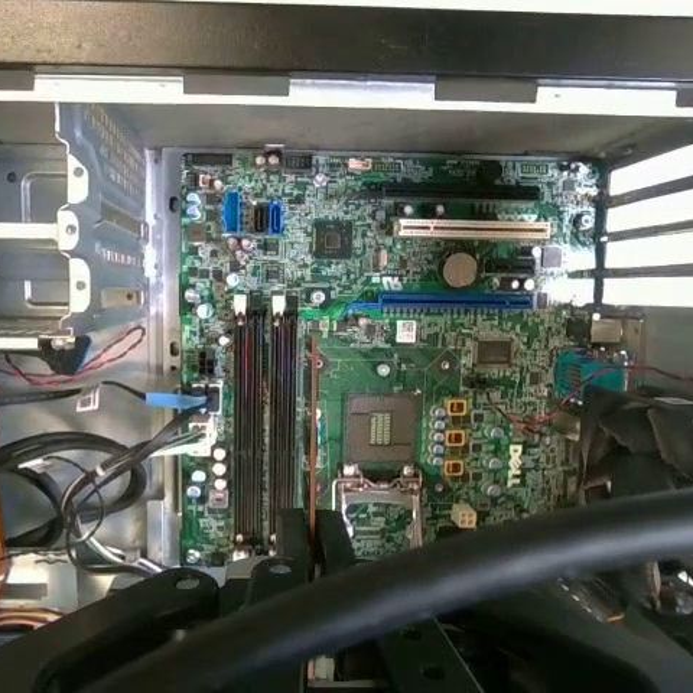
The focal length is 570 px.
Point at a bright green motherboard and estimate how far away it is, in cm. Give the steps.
Position in the image: (352, 256)
Endpoints: (184, 358), (555, 358)
Size in the image = 555 - 184 = 371 px
Real size: about 22.3 cm
Depth = focal length * real size / size in the image = 570 * 22.3 / 371 = 34.3 cm
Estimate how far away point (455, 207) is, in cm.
32.6
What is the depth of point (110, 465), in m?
0.28
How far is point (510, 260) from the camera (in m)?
0.33
